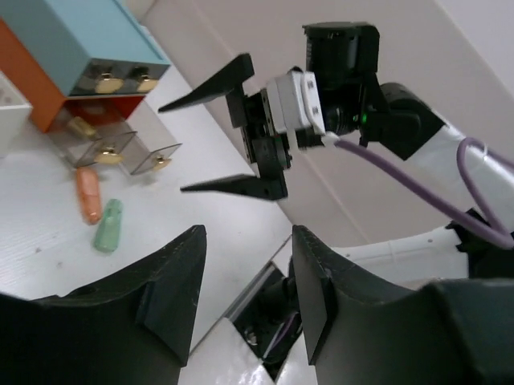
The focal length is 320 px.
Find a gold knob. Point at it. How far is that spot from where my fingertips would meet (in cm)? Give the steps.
Where the fingertips would meet: at (246, 231), depth ≈ 14.9 cm
Gold knob: at (108, 84), depth ≈ 41.0 cm
Forward = object depth − fingertip depth = 41.0 − 14.9 = 26.1 cm
Right of the fingertips ≈ -19.3 cm
Down from the fingertips ≈ -16.4 cm
Straight-line distance = √(forward² + right² + down²) = √(26.1² + (-19.3)² + (-16.4)²) = 36.4 cm
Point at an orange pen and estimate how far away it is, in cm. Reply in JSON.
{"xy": [88, 186], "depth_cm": 42.6}
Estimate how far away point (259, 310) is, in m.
0.548
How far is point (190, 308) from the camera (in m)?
0.117
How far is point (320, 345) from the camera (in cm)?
8.3
